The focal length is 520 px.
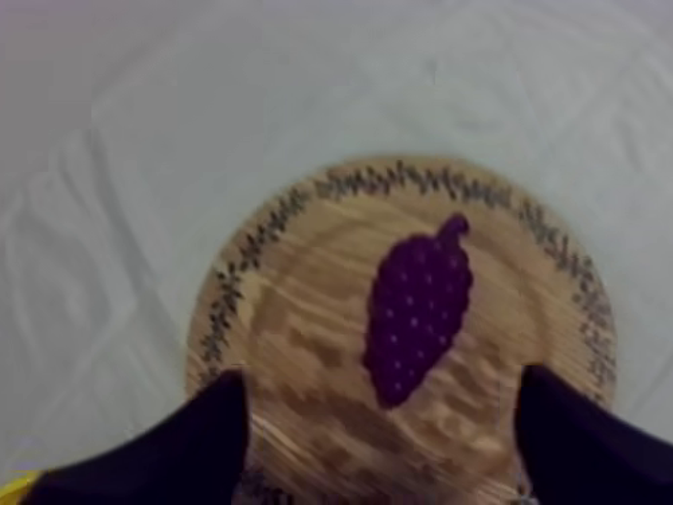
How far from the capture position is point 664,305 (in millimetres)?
350

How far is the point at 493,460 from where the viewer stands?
14.15 inches

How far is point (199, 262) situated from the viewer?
46.9 cm

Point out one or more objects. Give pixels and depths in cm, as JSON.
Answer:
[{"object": "grapes", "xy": [419, 320], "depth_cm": 40.5}, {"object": "board", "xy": [302, 276], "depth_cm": 44.0}]

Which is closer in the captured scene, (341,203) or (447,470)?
(447,470)

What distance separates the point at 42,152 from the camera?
1.690 ft

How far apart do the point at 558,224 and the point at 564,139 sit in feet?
0.258

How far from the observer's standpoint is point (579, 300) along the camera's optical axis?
0.375m

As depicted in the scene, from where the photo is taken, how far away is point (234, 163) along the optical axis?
1.629 feet

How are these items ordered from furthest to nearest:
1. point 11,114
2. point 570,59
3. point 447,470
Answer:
point 11,114 > point 570,59 > point 447,470

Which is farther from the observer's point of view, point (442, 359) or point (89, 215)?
point (89, 215)

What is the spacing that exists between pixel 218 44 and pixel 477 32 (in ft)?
0.930

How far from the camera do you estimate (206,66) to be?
1.772ft

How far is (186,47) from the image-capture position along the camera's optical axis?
54.7 cm

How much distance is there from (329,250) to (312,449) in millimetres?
166

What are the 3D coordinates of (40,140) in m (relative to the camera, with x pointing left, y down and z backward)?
(0.336, -0.126, -0.509)

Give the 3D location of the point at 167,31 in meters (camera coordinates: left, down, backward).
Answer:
(0.196, -0.251, -0.533)

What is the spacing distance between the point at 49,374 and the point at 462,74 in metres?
0.508
